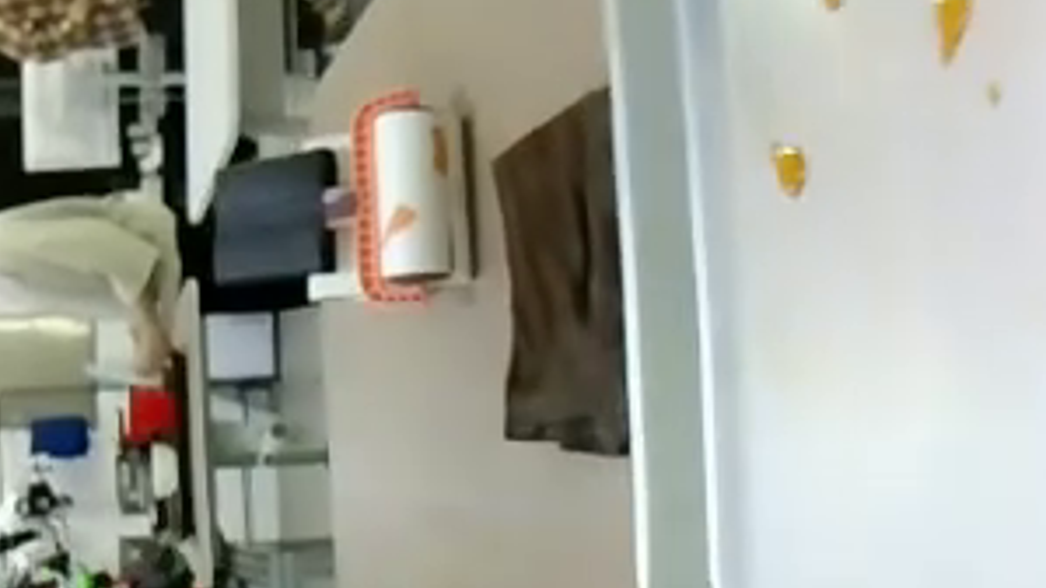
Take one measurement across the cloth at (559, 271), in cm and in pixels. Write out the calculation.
Real size ≈ 16.8 cm
Endpoints: (553, 115), (567, 451)
Apparent size = √((567 - 553)² + (451 - 115)²) = 336 px
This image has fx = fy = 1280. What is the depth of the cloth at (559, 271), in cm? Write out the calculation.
Depth = focal length × real size / apparent size = 1280 × 16.8 / 336 = 64.0 cm
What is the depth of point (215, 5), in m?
2.092
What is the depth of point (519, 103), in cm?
71.2
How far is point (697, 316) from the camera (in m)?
0.501
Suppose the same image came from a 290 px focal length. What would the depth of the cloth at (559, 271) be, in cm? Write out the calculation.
Depth = focal length × real size / apparent size = 290 × 16.8 / 336 = 14.5 cm
